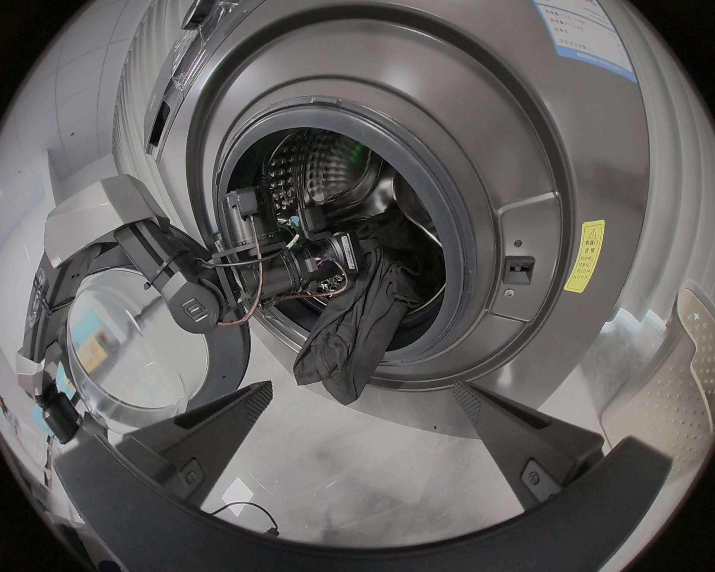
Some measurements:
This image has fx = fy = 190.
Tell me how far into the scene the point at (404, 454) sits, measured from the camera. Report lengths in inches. 14.6 inches
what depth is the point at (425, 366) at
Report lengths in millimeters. 232 millimeters
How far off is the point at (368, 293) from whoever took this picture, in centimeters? 26.4 centimeters
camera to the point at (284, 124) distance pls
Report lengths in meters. 0.116 meters
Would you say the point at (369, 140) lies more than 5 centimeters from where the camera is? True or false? true
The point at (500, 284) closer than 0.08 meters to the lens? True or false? false
